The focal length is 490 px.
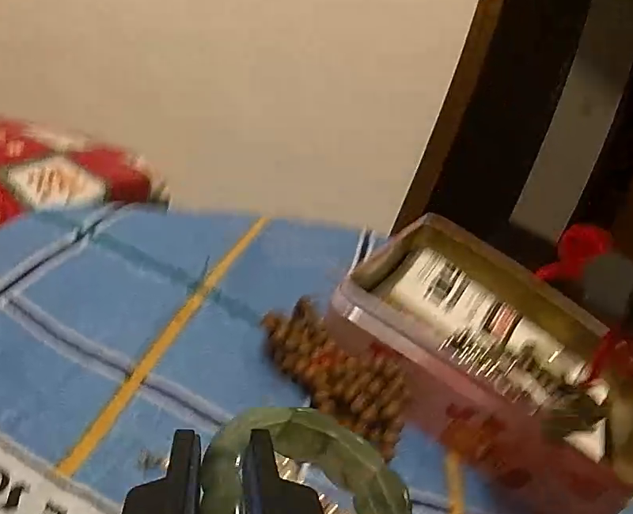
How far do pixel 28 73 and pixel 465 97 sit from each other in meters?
1.223

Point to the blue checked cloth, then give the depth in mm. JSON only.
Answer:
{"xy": [22, 329], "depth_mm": 181}

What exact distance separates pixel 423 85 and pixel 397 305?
3.402 ft

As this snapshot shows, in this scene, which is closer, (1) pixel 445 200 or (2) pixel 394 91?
(2) pixel 394 91

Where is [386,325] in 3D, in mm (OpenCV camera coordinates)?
(34, 32, 230)

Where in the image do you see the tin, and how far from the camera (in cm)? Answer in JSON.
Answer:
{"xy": [489, 432], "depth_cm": 21.4}

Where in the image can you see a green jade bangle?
(358,475)

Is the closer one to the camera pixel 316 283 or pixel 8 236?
pixel 8 236

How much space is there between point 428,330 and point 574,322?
11.7 centimetres

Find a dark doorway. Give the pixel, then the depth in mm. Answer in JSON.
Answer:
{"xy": [551, 88], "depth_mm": 2588}

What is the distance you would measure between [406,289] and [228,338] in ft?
0.499

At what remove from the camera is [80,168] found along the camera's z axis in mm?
393

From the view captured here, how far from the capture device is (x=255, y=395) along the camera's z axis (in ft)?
0.697

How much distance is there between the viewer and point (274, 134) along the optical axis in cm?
128.2

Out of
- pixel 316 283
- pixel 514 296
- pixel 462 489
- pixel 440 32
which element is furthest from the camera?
pixel 440 32

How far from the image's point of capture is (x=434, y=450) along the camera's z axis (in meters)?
0.225

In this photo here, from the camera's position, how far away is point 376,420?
207mm

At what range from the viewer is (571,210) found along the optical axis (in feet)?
9.606

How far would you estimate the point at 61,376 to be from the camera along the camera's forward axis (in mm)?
173

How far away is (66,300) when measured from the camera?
207mm

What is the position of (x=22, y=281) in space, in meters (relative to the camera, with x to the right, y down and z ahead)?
(-0.139, 0.009, 0.203)
